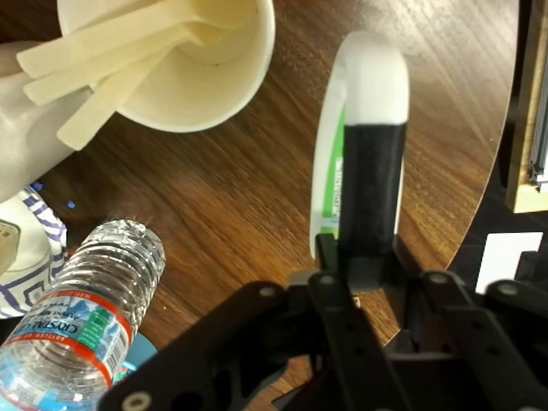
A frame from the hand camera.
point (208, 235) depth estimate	35.4 cm
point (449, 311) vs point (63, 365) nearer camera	point (449, 311)
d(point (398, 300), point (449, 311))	4.2 cm
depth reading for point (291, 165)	32.4 cm
